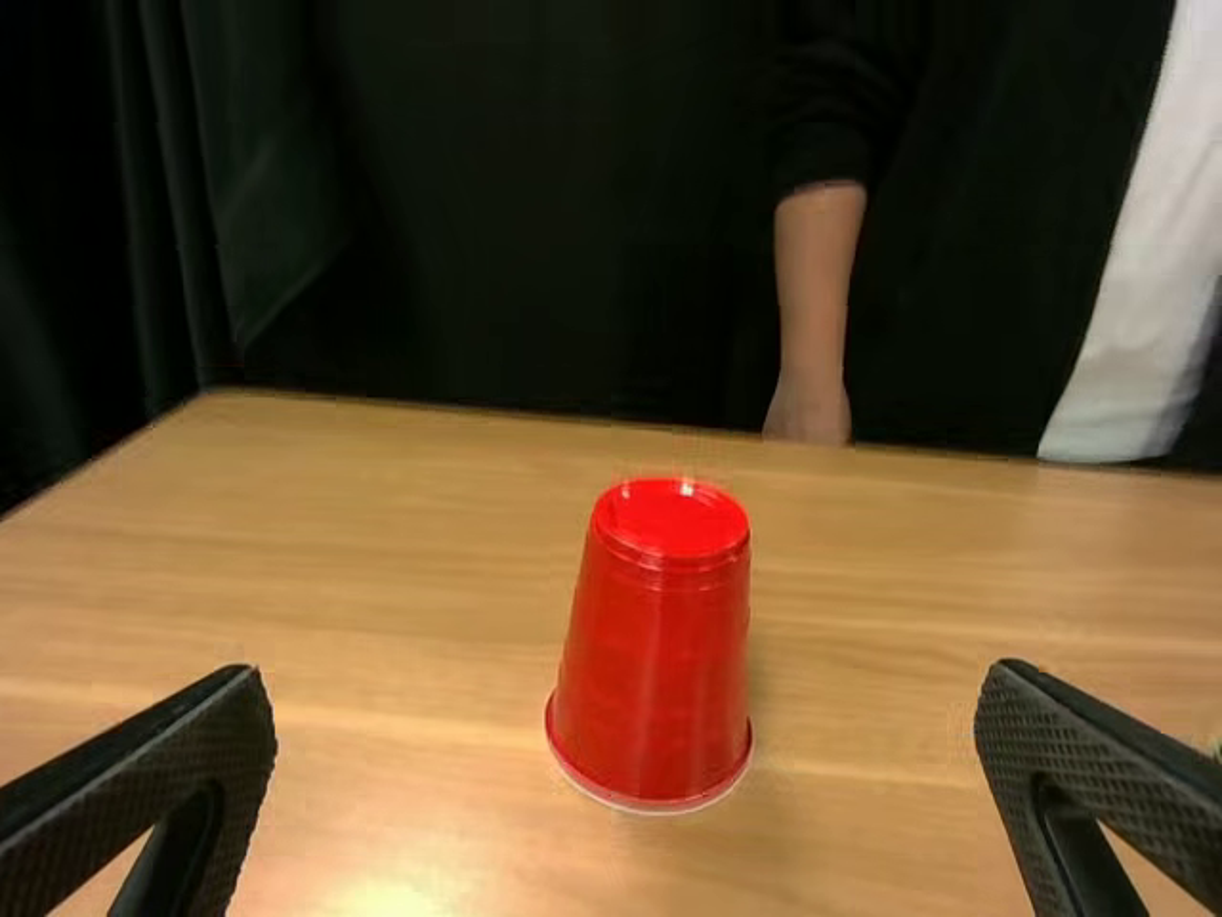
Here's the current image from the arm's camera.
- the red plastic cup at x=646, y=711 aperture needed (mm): 72
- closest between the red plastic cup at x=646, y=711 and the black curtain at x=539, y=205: red plastic cup
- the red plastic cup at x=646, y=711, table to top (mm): 112
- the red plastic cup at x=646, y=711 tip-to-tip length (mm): 134
